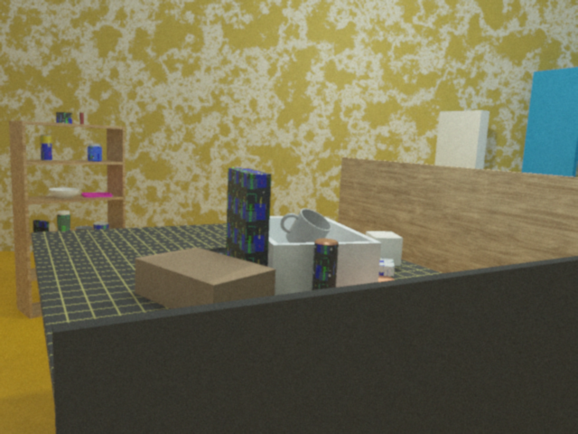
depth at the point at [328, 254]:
40.5 inches.
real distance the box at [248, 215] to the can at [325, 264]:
7.8 inches.
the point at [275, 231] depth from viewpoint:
56.3 inches.
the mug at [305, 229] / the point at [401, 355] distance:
23.4 inches.
